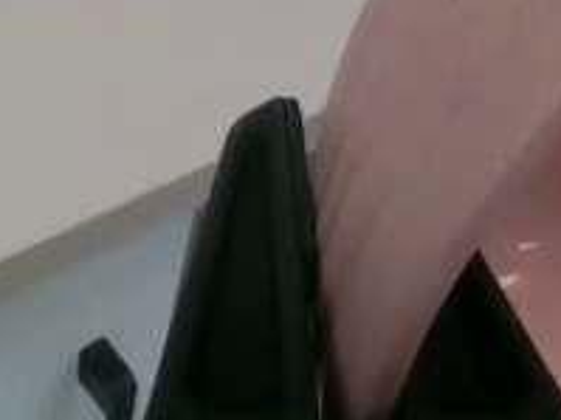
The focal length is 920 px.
The point at (105, 167) has a depth from the camera of 25.6 cm.
The distance of the point at (415, 266) from the point at (26, 286) is about 17.7 cm.
Of the point at (4, 111) and the point at (415, 266), the camera is farther from the point at (4, 111).
